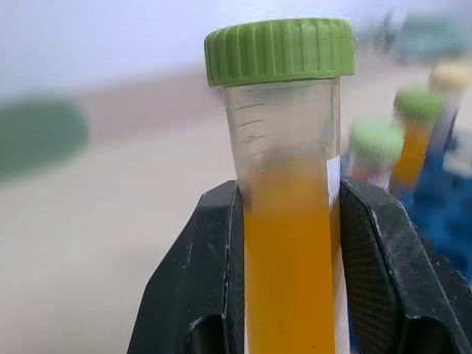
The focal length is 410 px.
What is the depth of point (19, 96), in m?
0.580
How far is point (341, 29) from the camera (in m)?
0.082
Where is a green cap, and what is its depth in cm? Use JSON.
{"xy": [269, 51], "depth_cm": 7.7}
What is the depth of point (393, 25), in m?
0.842
